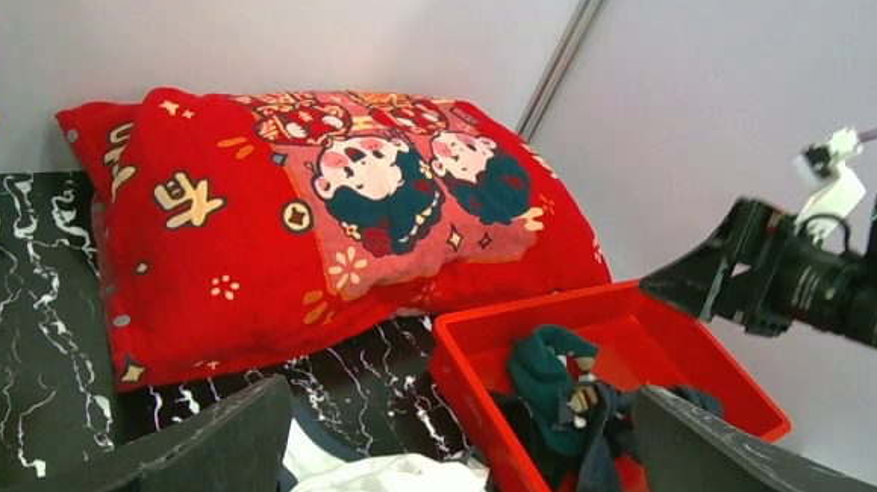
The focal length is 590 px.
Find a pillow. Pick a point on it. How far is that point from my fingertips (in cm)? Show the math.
Where the fingertips would meet: at (464, 394), depth ≈ 14.9 cm
Pillow: at (268, 224), depth ≈ 56.7 cm
Ahead = object depth - fingertip depth = 56.7 - 14.9 = 41.8 cm
Right of the fingertips ≈ -19.3 cm
Down from the fingertips ≈ -10.9 cm
Total distance = sqrt(ahead^2 + right^2 + down^2) = sqrt(41.8^2 + (-19.3)^2 + (-10.9)^2) = 47.3 cm
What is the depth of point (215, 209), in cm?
55.4
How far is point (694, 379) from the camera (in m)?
0.873
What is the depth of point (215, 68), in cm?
70.6
